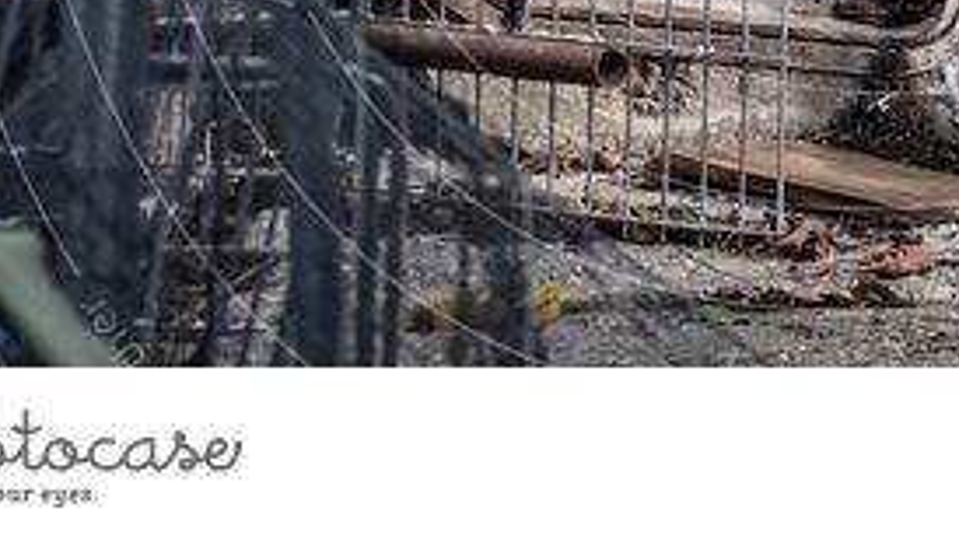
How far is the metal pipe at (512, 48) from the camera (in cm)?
982.0
